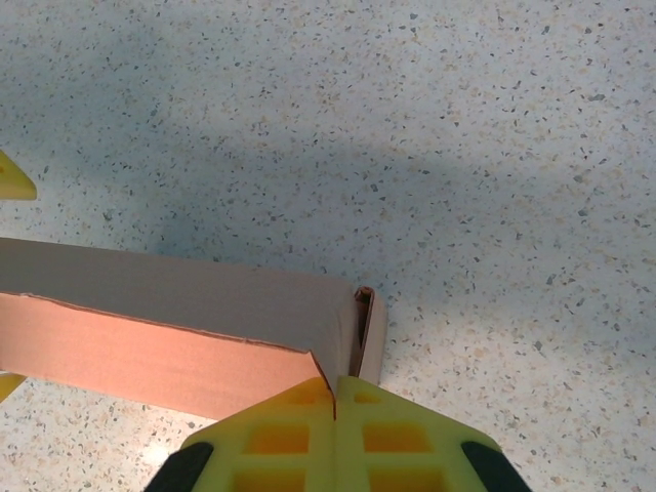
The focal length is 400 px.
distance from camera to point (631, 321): 0.18 meters.
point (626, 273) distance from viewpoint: 0.18 meters.
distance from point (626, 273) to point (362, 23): 0.20 meters.
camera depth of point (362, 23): 0.24 meters.
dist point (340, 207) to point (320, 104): 0.06 meters.
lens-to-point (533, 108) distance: 0.21 meters.
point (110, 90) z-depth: 0.27 meters.
